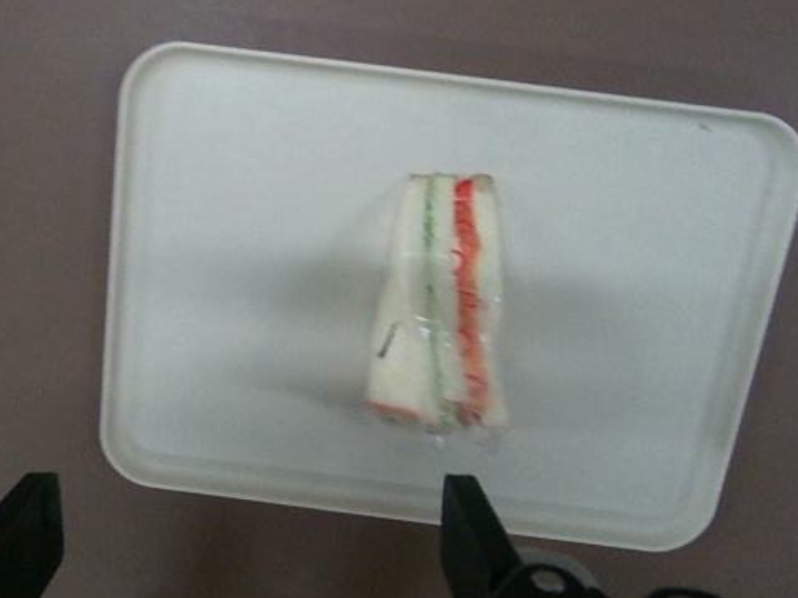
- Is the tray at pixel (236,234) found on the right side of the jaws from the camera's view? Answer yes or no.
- no
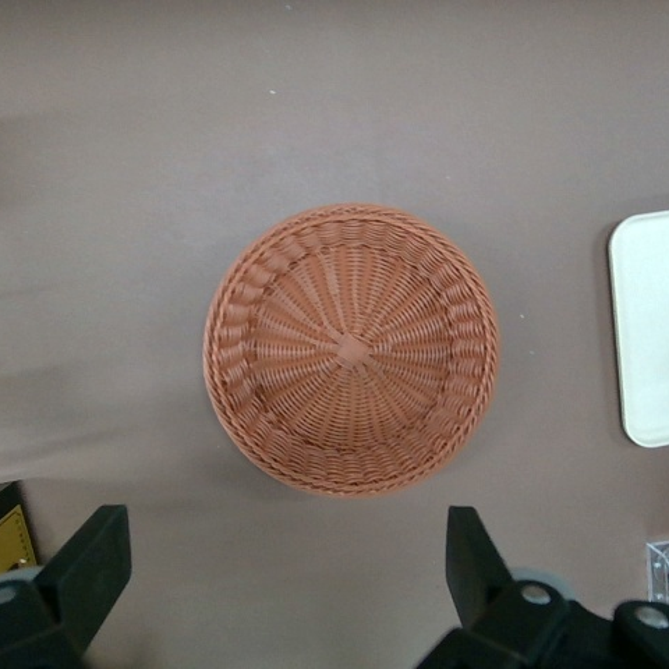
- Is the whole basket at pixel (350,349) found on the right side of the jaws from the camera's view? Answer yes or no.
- yes
